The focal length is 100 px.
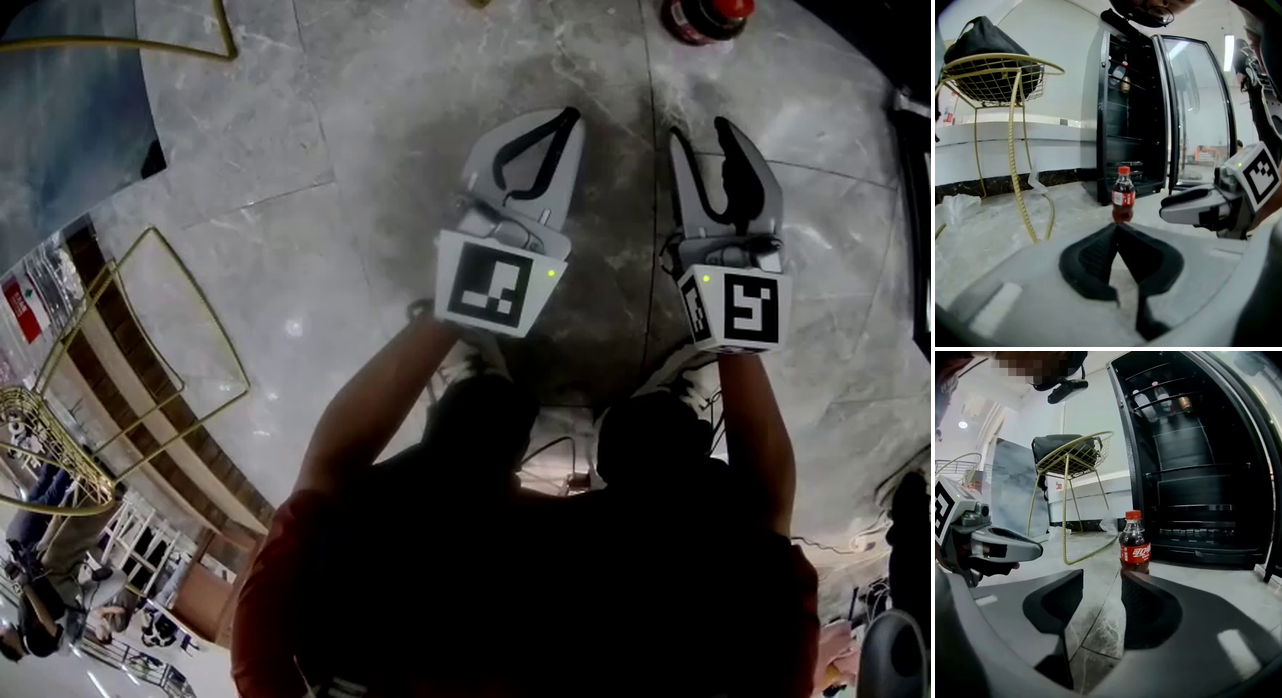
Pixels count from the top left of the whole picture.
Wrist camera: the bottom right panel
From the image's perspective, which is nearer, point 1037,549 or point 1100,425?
point 1037,549

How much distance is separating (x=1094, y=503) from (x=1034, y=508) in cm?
53.6

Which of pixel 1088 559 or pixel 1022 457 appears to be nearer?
pixel 1088 559

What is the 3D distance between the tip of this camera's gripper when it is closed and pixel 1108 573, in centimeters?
18.3

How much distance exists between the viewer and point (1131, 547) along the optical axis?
18.2 centimetres

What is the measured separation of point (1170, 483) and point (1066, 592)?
46.5cm

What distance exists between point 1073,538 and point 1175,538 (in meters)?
0.57

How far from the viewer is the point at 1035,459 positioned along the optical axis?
434 millimetres

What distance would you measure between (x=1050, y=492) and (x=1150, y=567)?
1.07 meters

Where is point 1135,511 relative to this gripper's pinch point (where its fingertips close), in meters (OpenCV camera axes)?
(0.066, -0.073, 0.085)

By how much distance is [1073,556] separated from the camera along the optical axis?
0.39 metres

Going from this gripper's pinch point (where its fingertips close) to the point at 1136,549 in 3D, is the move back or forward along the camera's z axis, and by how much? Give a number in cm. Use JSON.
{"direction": "forward", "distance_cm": 7.2}

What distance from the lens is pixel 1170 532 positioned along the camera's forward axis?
373mm

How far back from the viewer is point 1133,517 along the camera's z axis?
0.19 metres

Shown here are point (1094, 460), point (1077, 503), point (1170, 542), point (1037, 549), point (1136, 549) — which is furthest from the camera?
point (1077, 503)

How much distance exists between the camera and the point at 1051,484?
3.042 feet

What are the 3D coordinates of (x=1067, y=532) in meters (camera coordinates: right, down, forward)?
(-0.263, 0.055, 0.628)

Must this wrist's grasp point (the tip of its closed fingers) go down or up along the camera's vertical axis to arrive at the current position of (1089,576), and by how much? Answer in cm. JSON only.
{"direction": "down", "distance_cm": 9.2}

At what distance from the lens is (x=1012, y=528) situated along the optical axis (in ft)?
1.91

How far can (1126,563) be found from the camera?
0.629 ft

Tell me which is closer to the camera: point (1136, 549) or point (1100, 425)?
point (1136, 549)

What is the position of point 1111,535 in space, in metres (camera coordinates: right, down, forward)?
(0.020, 0.073, 0.670)

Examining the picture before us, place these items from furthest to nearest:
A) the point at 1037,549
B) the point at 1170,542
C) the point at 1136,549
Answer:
the point at 1170,542
the point at 1136,549
the point at 1037,549

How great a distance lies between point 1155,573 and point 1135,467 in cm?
30.3

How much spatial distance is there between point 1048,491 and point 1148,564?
1100mm

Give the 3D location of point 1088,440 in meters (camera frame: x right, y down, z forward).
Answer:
(-0.105, -0.459, 0.460)

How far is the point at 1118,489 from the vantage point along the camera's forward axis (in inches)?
28.06
